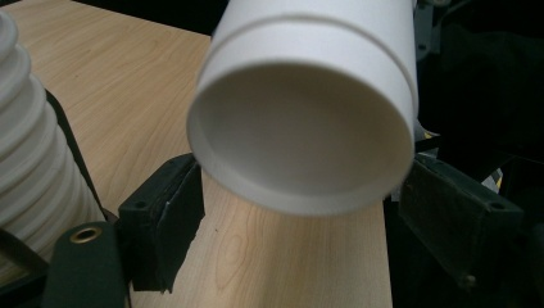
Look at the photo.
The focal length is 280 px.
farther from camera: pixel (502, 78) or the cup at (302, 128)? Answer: pixel (502, 78)
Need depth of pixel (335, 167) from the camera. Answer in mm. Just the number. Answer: 83
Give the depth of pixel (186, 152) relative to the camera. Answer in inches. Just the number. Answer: 11.4
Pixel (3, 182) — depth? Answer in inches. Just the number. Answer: 3.7
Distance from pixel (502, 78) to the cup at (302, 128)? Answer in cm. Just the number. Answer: 28.5
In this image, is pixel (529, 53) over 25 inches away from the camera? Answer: no
